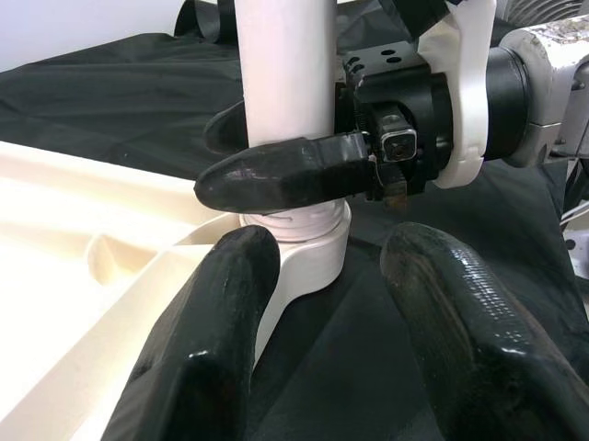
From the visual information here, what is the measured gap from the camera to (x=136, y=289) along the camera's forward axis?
13.2 cm

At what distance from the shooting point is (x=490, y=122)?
0.456 ft

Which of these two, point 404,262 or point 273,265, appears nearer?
point 404,262

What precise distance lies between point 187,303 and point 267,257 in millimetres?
37

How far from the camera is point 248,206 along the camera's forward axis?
13.2 cm

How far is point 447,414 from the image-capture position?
6.6 cm

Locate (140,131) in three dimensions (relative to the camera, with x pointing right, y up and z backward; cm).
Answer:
(-11.9, 6.8, -28.5)

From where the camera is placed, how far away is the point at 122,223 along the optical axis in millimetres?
189

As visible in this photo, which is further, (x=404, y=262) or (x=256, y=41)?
(x=256, y=41)

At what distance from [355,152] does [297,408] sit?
0.091m

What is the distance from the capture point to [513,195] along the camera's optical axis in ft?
0.719

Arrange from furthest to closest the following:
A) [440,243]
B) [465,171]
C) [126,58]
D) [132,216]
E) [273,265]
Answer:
[126,58] → [132,216] → [465,171] → [273,265] → [440,243]

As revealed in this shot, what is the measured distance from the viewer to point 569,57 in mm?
130

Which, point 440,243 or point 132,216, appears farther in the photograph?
point 132,216

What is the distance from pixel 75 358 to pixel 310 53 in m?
0.117

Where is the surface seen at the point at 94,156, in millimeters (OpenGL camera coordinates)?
(-138, 44, -255)

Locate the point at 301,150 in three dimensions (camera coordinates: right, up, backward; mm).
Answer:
(2, 23, -124)

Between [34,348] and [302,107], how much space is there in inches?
4.80

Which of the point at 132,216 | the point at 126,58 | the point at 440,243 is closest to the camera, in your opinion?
the point at 440,243

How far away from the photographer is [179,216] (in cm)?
19.1

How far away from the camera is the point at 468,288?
2.52 inches

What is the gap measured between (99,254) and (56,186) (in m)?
0.074
